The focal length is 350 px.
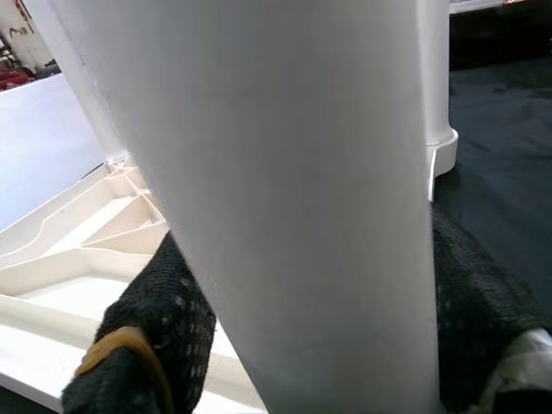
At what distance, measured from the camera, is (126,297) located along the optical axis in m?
0.06

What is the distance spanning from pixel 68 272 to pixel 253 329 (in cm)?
29.5

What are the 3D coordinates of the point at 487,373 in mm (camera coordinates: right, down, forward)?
(34, 28, 56)

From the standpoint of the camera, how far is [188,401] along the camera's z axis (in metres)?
0.06

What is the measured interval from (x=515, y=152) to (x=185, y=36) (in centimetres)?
40.9

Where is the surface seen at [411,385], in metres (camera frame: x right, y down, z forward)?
(0.023, 0.032, 0.060)

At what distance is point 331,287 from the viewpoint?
0.05 m

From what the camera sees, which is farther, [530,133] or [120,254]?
[530,133]

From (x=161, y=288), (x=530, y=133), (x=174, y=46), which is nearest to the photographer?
(x=174, y=46)

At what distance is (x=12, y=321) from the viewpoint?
25.8 cm

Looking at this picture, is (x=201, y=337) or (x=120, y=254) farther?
(x=120, y=254)

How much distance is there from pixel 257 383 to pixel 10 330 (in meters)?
0.28

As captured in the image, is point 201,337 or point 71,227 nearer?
point 201,337

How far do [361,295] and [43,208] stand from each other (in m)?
0.41

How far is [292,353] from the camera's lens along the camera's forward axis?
5.7 cm

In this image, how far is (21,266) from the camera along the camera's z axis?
0.28 m

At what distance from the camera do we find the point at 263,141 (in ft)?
0.15

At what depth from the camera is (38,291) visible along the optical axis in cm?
28.6

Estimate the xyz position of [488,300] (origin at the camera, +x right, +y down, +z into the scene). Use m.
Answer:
(0.034, 0.016, 0.057)

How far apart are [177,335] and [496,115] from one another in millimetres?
496

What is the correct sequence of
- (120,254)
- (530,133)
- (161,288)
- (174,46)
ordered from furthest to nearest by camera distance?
1. (530,133)
2. (120,254)
3. (161,288)
4. (174,46)

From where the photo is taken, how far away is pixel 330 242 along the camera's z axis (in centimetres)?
5.0
